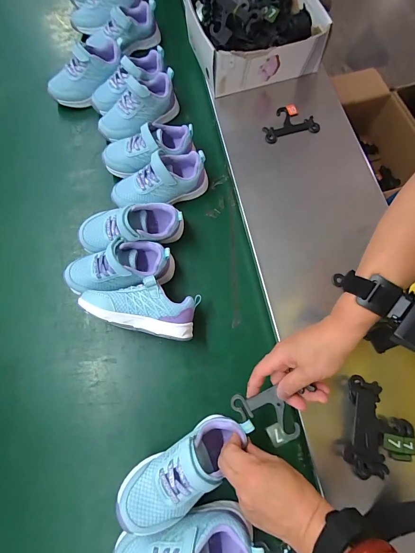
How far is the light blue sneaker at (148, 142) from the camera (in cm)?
52.4
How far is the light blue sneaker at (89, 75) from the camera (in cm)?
57.6
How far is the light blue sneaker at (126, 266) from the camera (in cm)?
45.4
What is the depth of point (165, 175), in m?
0.470
